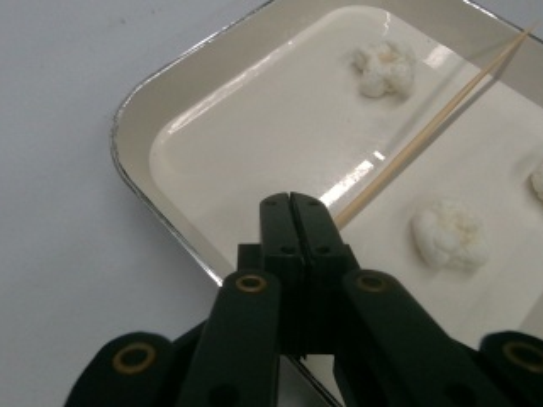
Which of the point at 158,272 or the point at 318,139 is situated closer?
the point at 158,272

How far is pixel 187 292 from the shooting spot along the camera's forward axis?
113 millimetres

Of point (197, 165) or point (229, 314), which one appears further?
point (197, 165)

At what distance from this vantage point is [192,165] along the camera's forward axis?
0.131 m

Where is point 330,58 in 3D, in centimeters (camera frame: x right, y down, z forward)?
(2.4, -6.1, 15.7)

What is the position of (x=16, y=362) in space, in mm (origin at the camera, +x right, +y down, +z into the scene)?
(-73, 45, 100)

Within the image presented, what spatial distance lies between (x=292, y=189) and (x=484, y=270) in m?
0.067

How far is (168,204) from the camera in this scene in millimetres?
122

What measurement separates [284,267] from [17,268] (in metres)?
0.090

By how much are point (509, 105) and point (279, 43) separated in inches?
3.81

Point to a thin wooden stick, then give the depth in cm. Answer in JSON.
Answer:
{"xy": [433, 128], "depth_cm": 14.6}

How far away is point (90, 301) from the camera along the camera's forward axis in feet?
0.358

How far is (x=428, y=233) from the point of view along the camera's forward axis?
0.392 ft

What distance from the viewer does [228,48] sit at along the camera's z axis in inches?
5.52

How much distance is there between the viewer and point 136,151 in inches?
4.86

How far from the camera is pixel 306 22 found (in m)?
0.162

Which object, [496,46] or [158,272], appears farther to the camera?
[496,46]

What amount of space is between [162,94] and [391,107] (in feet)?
0.289
